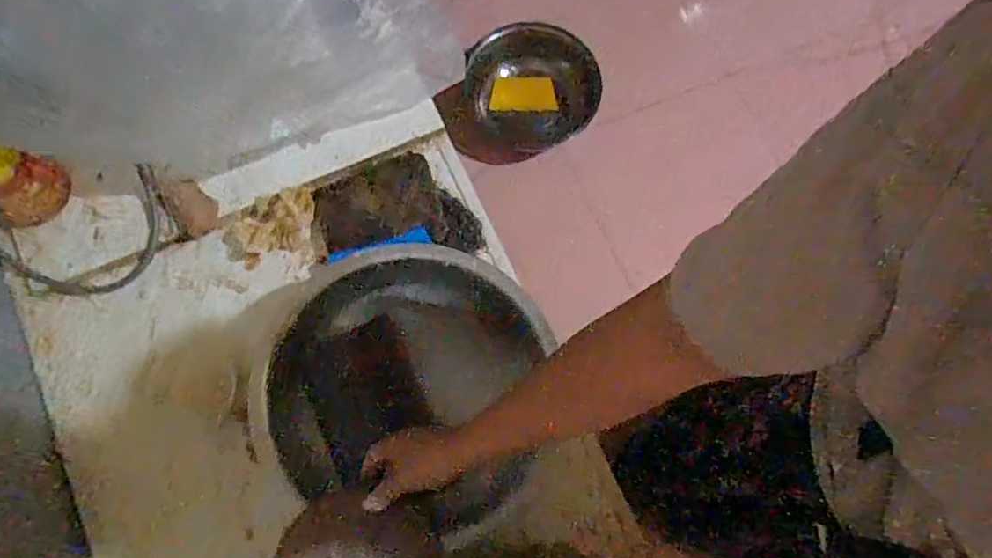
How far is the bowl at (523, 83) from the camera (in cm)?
72.0
